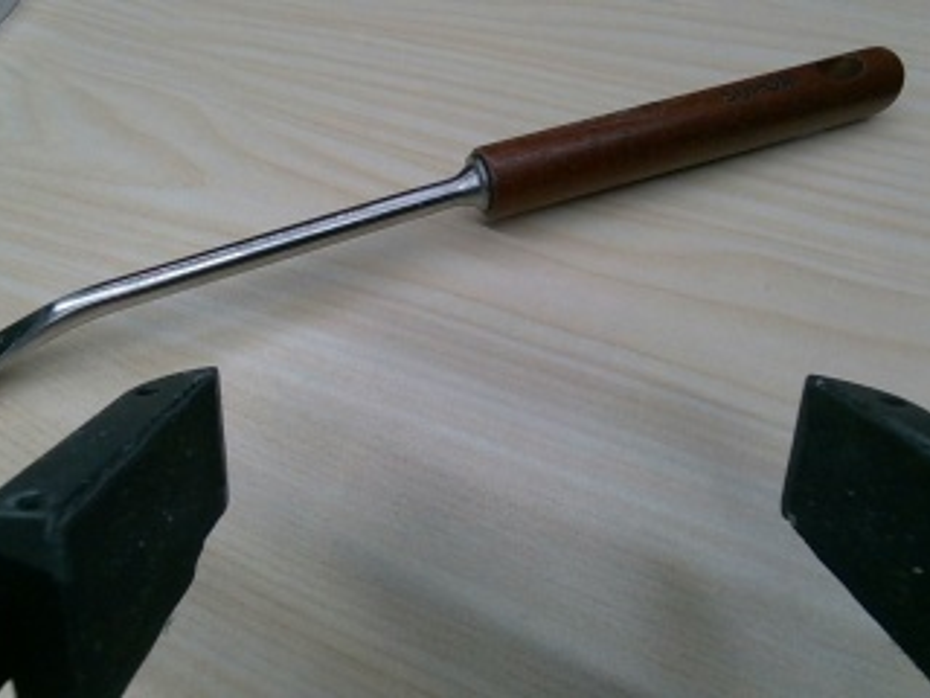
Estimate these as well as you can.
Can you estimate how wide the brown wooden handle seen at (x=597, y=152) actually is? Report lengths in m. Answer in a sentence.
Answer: The true width of the brown wooden handle seen at (x=597, y=152) is 0.016 metres.
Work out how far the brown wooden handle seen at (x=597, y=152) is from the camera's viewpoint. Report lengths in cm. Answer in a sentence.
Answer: In this image, the depth of the brown wooden handle seen at (x=597, y=152) is roughly 15.5 centimetres.
